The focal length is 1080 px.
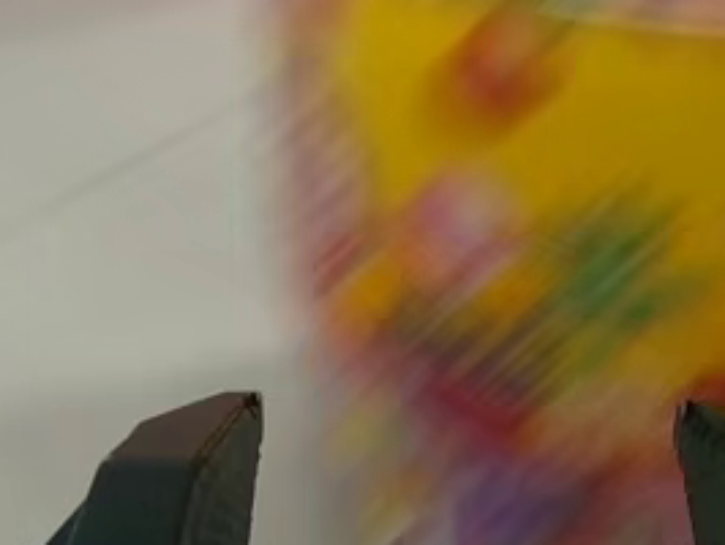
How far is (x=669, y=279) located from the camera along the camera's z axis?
0.11 metres

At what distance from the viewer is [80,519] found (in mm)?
73

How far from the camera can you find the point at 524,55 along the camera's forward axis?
0.11 meters

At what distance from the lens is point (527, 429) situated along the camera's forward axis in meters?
0.14

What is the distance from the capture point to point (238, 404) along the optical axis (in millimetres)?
102

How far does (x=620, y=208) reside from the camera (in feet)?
0.37

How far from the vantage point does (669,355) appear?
0.12 metres

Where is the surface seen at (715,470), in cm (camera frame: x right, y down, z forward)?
(3.3, 1.9, 10.0)

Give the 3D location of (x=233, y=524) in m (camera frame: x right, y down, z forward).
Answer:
(-0.011, 0.021, 0.089)

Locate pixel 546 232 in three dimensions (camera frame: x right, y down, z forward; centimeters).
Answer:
(2.0, -0.4, 11.8)

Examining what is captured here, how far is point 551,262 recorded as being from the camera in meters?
0.12

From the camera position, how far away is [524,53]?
11.0 centimetres
